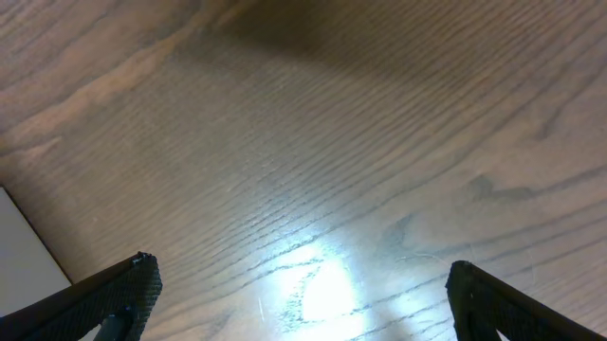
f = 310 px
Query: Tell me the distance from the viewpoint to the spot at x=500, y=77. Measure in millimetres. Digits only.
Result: 201
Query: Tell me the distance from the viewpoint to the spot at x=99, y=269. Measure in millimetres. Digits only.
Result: 241
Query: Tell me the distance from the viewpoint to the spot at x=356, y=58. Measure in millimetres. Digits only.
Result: 204
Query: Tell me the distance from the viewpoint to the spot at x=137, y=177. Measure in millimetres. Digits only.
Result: 226
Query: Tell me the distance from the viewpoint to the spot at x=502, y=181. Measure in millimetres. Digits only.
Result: 214
